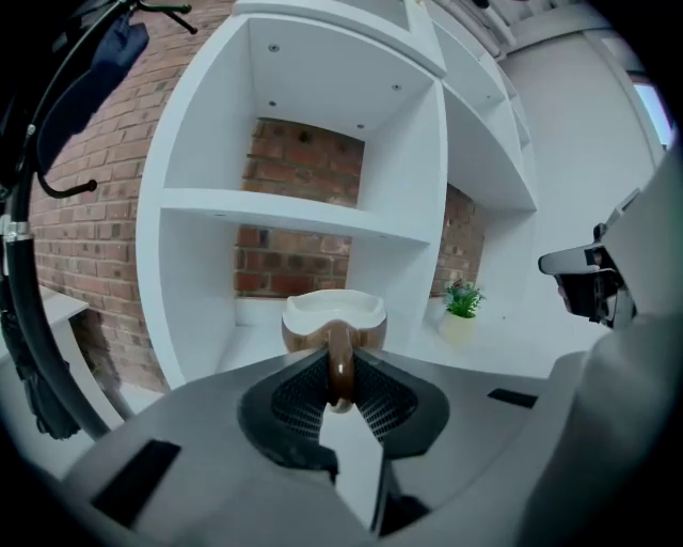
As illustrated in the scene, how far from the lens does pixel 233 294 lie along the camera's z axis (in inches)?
12.30

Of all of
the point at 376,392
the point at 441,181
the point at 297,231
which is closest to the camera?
the point at 376,392

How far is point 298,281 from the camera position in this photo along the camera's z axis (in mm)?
451

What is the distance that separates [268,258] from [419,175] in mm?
385

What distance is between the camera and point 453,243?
65.8cm

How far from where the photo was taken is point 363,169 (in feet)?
1.10

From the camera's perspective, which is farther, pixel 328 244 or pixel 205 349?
pixel 328 244

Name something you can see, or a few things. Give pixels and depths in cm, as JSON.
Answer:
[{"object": "brown cup", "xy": [333, 326], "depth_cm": 11.2}]

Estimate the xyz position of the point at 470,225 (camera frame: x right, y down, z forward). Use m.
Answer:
(0.670, -0.232, 0.688)

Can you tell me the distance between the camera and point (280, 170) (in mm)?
363

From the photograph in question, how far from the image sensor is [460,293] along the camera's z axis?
1.348ft

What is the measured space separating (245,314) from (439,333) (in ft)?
1.80

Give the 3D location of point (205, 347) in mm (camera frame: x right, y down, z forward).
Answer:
(-179, 102, 163)

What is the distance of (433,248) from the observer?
0.554ft

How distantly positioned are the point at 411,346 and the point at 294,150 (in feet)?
1.65

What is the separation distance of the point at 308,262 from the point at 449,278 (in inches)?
26.66

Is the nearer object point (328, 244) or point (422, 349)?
point (422, 349)

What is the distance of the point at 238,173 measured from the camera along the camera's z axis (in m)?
0.24
